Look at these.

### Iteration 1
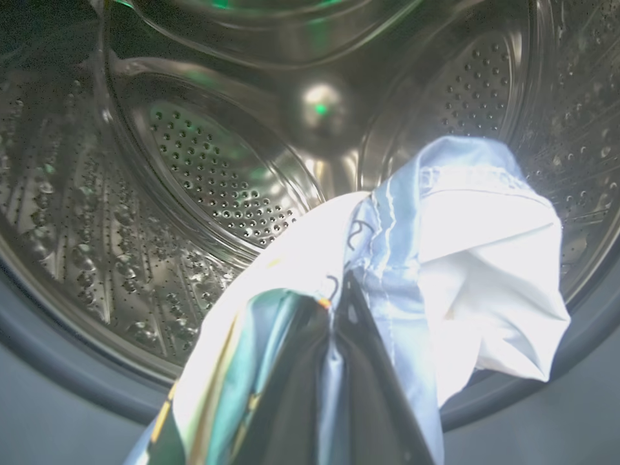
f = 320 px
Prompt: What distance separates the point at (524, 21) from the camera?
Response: Roughly 314 millimetres


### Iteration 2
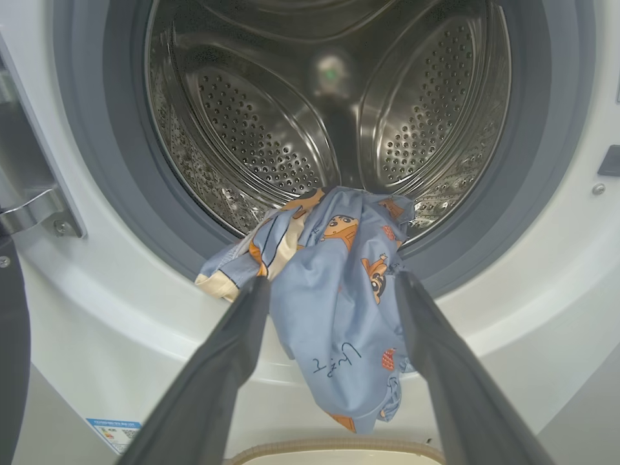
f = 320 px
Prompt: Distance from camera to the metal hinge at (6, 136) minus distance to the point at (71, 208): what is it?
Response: Roughly -33 millimetres

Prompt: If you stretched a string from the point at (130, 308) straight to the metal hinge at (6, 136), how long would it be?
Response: Roughly 162 millimetres

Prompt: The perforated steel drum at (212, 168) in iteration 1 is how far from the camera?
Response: Roughly 454 millimetres

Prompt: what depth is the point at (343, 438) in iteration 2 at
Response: Roughly 379 millimetres


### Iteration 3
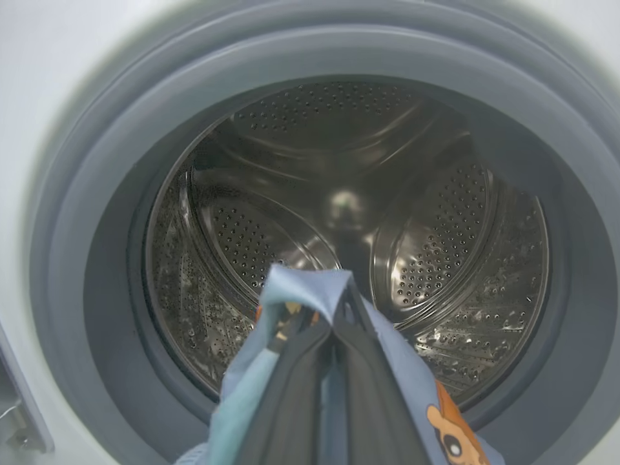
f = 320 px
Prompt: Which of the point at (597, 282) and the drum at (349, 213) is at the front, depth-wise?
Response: The point at (597, 282)

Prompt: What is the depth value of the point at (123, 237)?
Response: Roughly 199 millimetres

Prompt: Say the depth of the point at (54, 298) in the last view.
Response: Roughly 166 millimetres


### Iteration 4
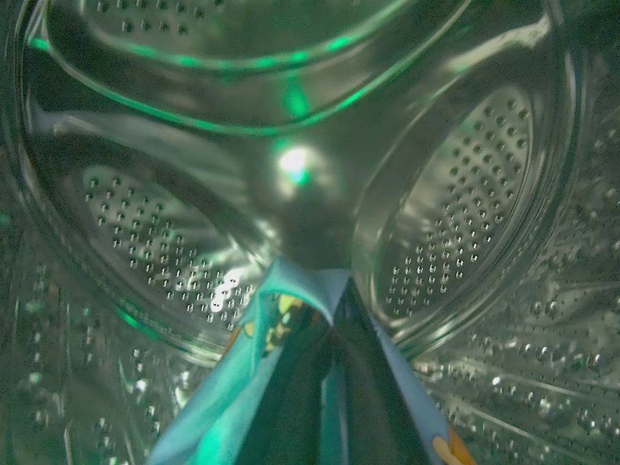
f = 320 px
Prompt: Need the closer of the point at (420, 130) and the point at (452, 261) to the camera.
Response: The point at (420, 130)


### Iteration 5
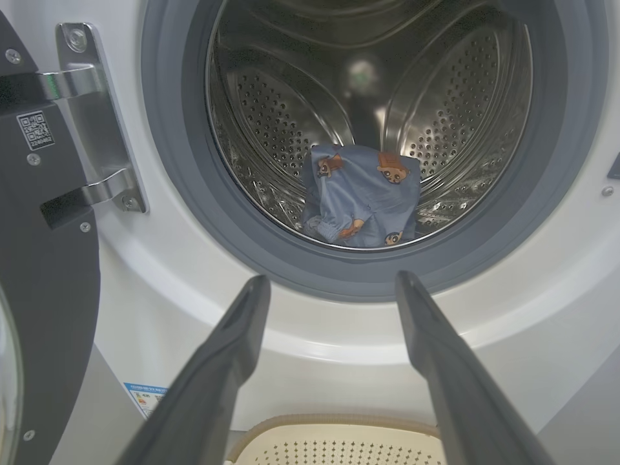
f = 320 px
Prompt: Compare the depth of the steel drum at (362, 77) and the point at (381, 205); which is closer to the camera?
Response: The point at (381, 205)


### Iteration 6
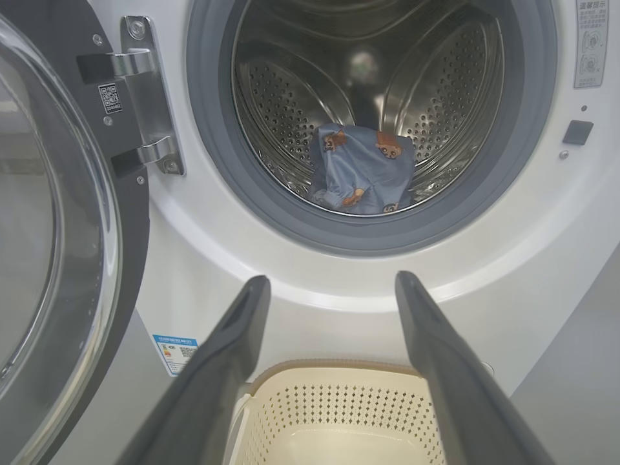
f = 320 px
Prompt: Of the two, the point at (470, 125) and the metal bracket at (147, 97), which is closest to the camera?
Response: The metal bracket at (147, 97)

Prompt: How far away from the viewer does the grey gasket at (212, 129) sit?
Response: Roughly 326 millimetres

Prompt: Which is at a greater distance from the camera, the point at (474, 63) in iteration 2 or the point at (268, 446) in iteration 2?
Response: The point at (474, 63) in iteration 2

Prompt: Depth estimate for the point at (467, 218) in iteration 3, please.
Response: Roughly 506 millimetres

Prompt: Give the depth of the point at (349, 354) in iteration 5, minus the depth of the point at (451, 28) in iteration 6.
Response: -168 millimetres

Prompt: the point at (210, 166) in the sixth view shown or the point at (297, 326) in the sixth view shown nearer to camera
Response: The point at (210, 166) in the sixth view shown

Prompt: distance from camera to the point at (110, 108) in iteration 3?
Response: Roughly 134 millimetres

